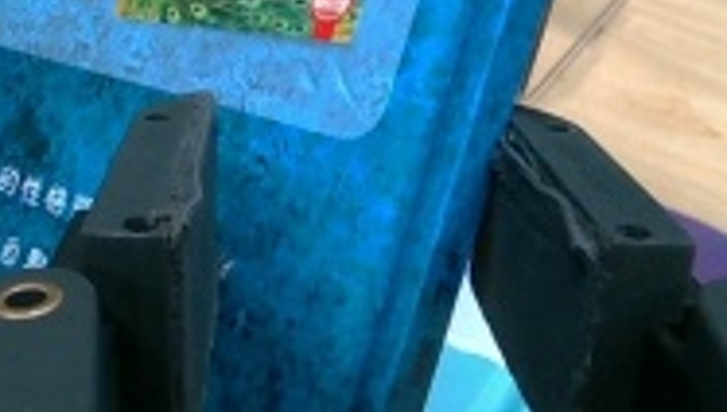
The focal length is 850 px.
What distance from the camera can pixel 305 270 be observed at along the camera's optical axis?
95 mm

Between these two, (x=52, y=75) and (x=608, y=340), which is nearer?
(x=608, y=340)

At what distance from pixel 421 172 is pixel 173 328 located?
0.108ft

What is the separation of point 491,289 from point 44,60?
7.6cm

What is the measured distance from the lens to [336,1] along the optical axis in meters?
0.10

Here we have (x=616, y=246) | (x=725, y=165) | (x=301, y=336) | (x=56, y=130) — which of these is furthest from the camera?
(x=725, y=165)

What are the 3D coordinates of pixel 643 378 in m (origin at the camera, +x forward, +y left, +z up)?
(0.078, -0.024, -0.015)

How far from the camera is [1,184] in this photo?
0.412 feet

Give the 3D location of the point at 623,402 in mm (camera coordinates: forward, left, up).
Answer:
(80, -23, -17)

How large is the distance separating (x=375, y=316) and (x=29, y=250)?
5.7cm

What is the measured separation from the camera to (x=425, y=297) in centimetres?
9.1

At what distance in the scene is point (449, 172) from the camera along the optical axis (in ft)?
0.30

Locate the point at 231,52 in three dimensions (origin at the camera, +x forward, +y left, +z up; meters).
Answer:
(0.104, 0.017, 0.019)

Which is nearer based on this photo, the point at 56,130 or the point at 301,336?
the point at 301,336

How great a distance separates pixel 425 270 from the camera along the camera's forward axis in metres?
0.09

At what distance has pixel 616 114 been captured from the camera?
0.38 meters

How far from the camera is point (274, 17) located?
100 millimetres

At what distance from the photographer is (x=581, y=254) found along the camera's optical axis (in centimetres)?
7.7

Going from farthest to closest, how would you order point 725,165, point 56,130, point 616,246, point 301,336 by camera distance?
point 725,165
point 56,130
point 301,336
point 616,246

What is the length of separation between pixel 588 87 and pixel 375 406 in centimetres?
32.5

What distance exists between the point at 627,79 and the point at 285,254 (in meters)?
0.34

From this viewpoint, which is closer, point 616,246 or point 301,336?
point 616,246

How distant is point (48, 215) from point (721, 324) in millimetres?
88
